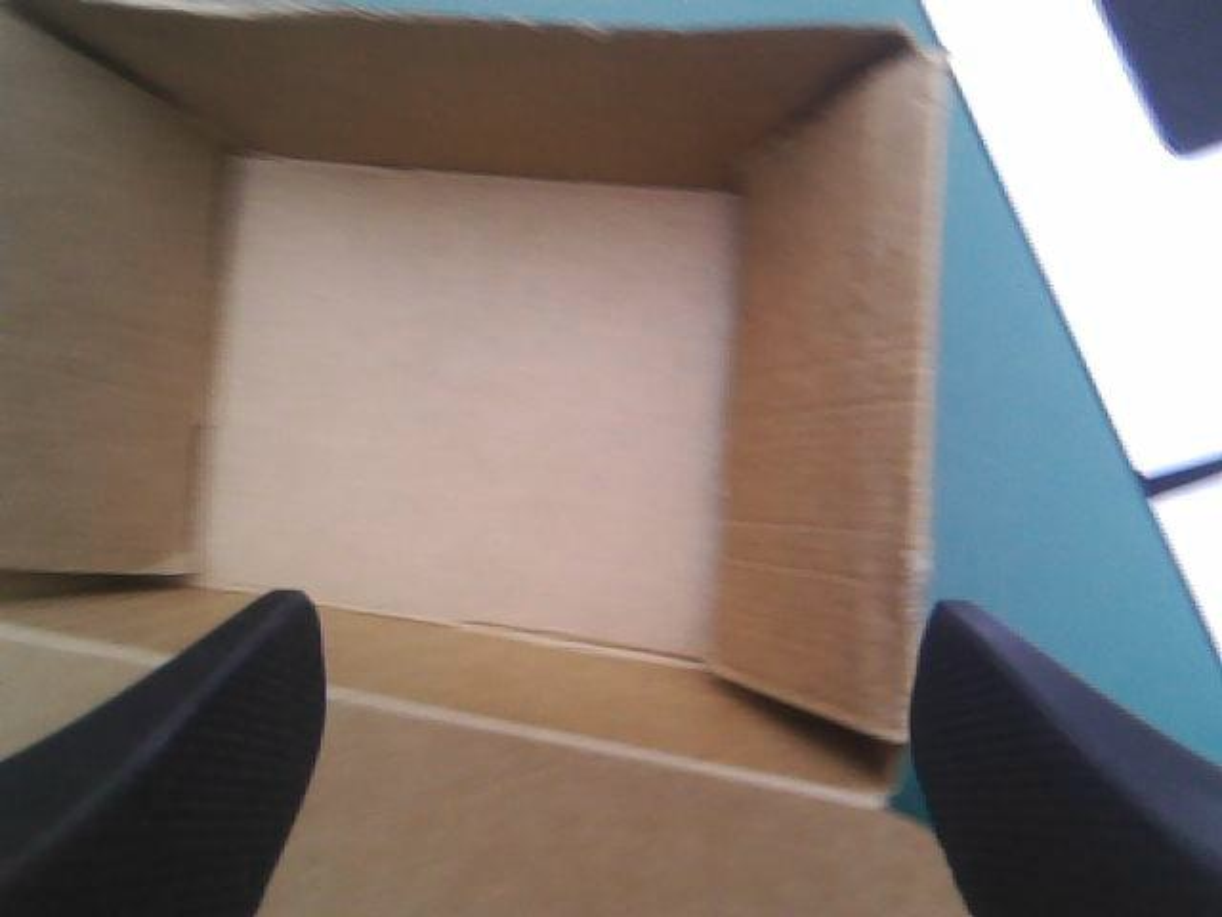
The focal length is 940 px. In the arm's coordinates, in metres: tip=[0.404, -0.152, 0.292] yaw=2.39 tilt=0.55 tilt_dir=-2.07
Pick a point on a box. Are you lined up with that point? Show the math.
Box: at (520, 329)
Going straight down, the gripper lands at: (699, 606)
Gap right in the picture ≈ -0.070 m
Gap up in the picture ≈ 0.103 m
Picture right, in the arm's axes = (cos(yaw), sin(yaw)) = (cos(2.39), sin(2.39)) = (-0.731, 0.683)
Picture up, in the arm's axes = (-sin(yaw), cos(yaw)) = (-0.683, -0.731)
Move = gap right · picture right + gap up · picture up = -0.070 · (-0.731, 0.683) + 0.103 · (-0.683, -0.731) = (-0.019, -0.123) m
Goal = tip + move = (0.404, -0.152) + (-0.019, -0.123) = (0.385, -0.275) m
Length of the move = √((-0.019)² + (-0.123)²) = 0.124 m
Lined up (within 0.02 m)? 0.124 ≥ 0.02, so no
